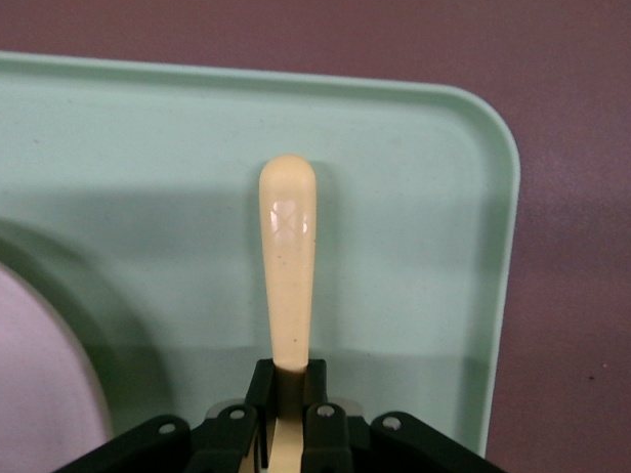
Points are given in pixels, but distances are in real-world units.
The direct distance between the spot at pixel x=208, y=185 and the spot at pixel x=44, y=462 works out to 14.0 cm.
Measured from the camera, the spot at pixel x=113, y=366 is 17.0 cm away.
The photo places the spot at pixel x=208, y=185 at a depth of 16.3 cm.
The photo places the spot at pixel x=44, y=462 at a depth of 17.0 cm.
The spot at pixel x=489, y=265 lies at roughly 16.3 cm from the camera.
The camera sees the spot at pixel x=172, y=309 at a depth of 16.7 cm.
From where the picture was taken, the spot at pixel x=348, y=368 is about 16.7 cm away.
